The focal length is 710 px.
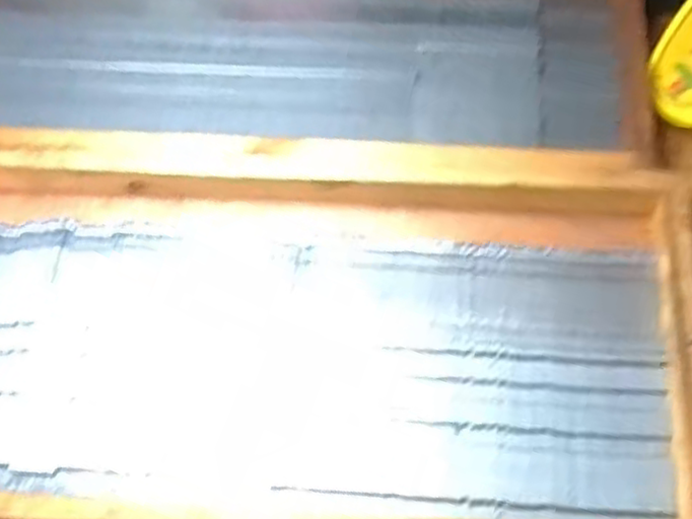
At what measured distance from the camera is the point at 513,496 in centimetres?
33.0

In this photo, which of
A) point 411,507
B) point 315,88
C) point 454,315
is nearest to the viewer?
point 411,507

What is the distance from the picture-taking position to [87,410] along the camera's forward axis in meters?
0.369

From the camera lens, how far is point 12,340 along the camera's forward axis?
1.271ft

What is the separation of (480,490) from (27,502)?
0.210 meters

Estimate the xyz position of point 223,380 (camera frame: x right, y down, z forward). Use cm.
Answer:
(-6.3, 6.4, 37.0)

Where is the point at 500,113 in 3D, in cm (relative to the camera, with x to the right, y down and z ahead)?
(9.2, -8.5, 42.4)

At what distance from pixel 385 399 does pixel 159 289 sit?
13.9 cm

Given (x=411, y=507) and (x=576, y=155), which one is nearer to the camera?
(x=411, y=507)

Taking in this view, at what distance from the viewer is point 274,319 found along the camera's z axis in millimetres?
380

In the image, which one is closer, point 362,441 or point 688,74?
point 362,441

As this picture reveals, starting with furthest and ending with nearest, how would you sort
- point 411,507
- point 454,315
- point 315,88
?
point 315,88, point 454,315, point 411,507

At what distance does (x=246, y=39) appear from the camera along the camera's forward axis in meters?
0.472

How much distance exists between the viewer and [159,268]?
15.85 inches

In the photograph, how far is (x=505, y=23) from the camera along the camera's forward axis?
45.7 centimetres

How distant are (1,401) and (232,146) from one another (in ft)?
0.596

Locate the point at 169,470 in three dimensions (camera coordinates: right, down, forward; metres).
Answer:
(-0.088, 0.106, 0.352)

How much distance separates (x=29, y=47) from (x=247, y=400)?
275mm

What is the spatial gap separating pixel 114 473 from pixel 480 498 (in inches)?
7.14

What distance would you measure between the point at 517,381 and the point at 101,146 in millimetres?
260

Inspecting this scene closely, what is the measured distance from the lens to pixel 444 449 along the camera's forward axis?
1.124 feet

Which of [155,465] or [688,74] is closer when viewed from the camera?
[155,465]

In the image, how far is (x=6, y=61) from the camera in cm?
46.6
